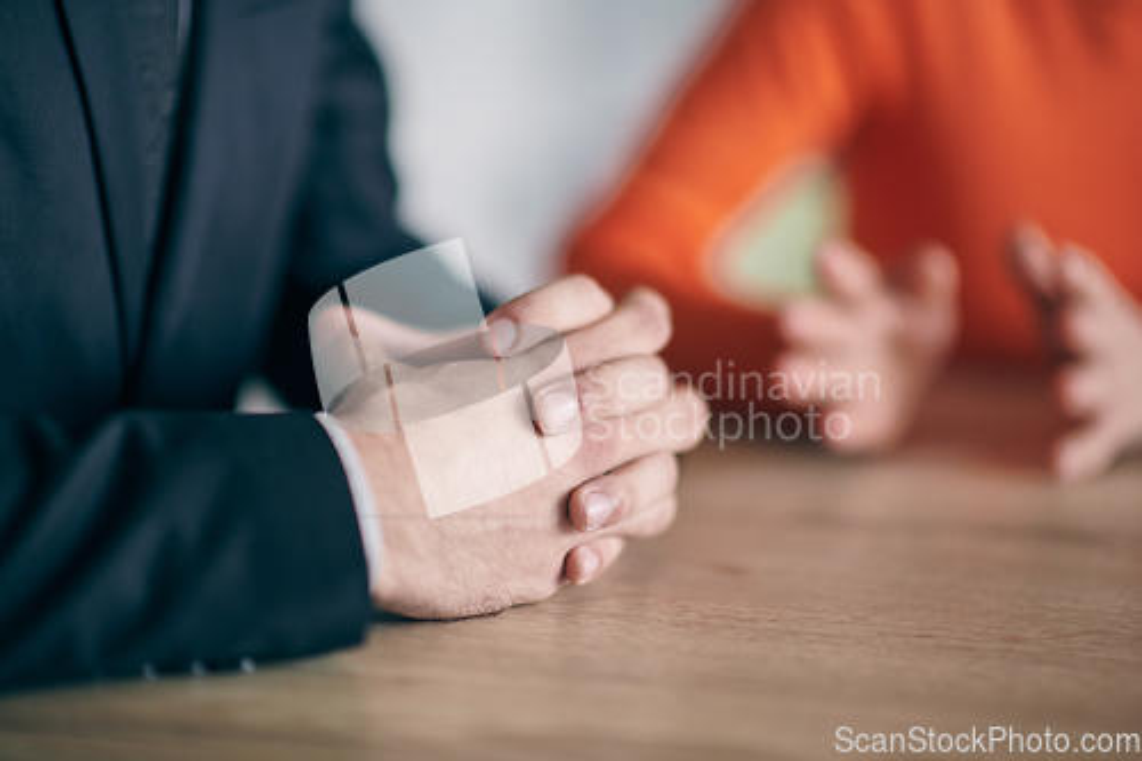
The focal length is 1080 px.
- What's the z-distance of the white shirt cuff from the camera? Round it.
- Approximately 0.41 m
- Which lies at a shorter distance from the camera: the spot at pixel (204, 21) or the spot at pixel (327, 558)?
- The spot at pixel (327, 558)
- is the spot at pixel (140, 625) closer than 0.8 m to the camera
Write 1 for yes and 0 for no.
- 1
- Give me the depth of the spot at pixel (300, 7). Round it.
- Approximately 0.59 m
